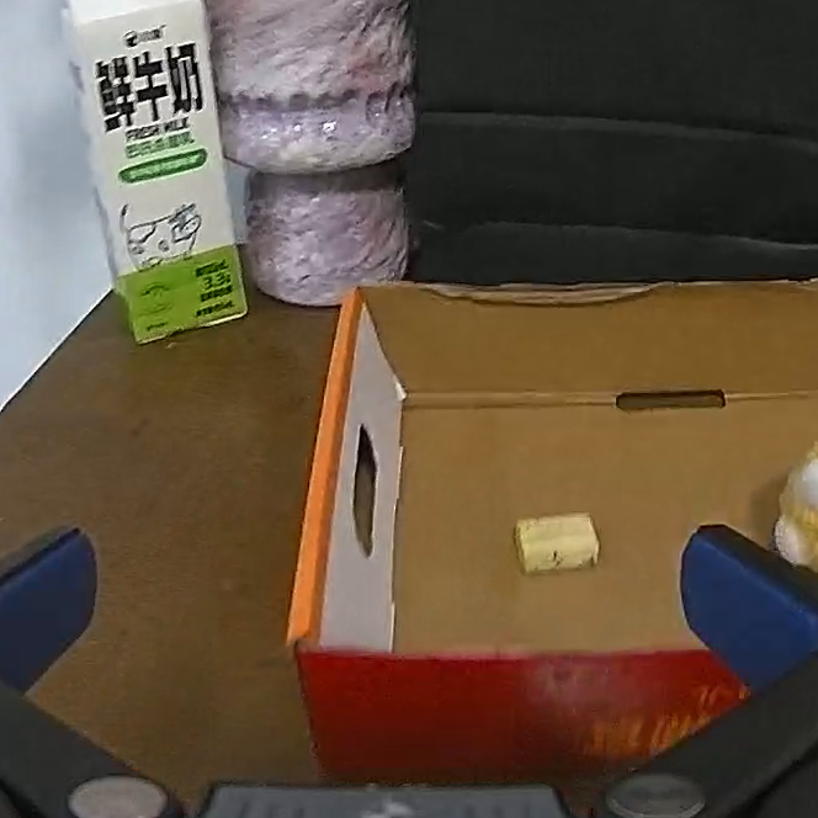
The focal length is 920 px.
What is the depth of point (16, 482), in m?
0.429
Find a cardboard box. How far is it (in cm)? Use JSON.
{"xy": [657, 412], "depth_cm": 45.8}
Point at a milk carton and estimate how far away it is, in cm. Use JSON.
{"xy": [137, 28], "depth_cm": 46.7}
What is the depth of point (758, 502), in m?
0.393
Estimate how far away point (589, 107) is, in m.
0.486
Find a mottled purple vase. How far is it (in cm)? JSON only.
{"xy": [308, 0], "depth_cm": 47.4}
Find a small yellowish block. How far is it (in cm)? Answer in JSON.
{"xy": [548, 540], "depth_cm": 36.5}
